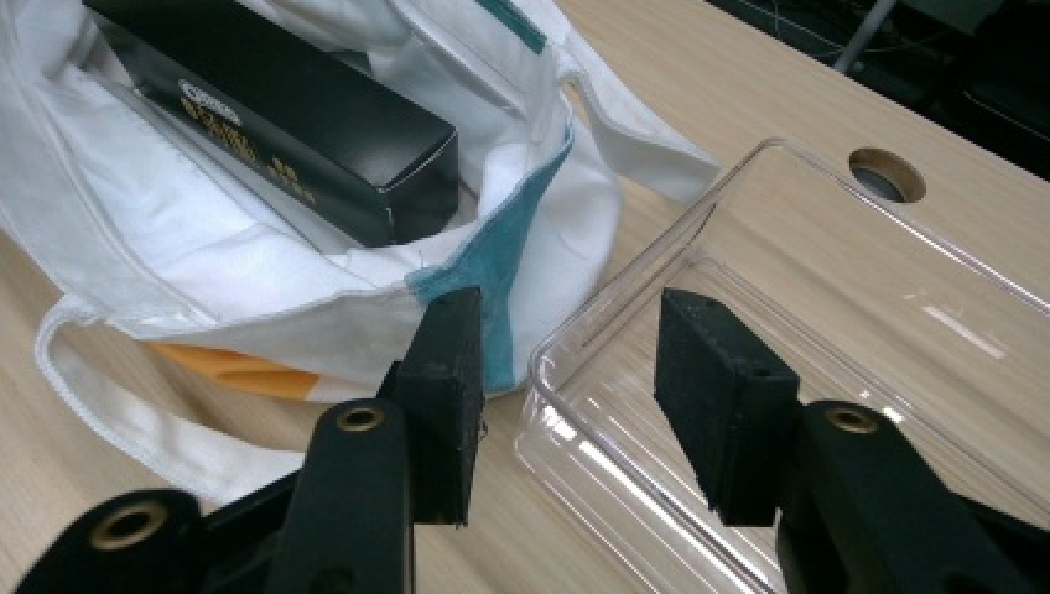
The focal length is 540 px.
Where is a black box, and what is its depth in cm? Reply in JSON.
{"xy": [333, 137], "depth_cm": 22.0}
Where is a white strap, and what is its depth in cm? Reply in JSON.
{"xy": [209, 464], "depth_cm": 17.3}
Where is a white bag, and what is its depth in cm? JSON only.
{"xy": [177, 263], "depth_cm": 21.7}
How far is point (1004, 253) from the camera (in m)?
0.313
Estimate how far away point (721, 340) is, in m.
0.081
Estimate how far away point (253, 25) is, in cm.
25.2
